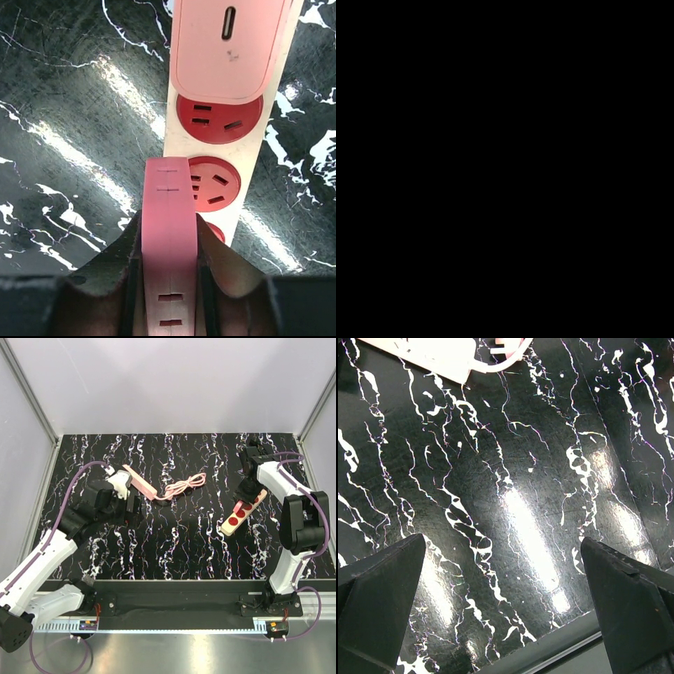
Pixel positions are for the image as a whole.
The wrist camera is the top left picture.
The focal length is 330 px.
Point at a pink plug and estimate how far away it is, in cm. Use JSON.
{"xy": [170, 275], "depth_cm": 10.1}
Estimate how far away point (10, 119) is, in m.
0.19
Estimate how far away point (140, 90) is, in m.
0.17
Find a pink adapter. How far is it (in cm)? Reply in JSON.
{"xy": [232, 32], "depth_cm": 8.1}
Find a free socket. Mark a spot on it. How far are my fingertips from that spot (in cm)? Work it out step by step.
Where the fingertips would meet: at (169, 220), depth ≈ 14.9 cm
Free socket: at (218, 113), depth ≈ 14.2 cm
Forward = object depth − fingertip depth = 14.2 − 14.9 = -0.7 cm
Right of the fingertips ≈ 2.1 cm
Down from the fingertips ≈ -4.7 cm
Straight-line distance = √(forward² + right² + down²) = √((-0.7)² + 2.1² + (-4.7)²) = 5.2 cm
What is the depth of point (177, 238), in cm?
10.3
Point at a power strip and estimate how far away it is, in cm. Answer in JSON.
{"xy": [218, 182], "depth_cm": 16.6}
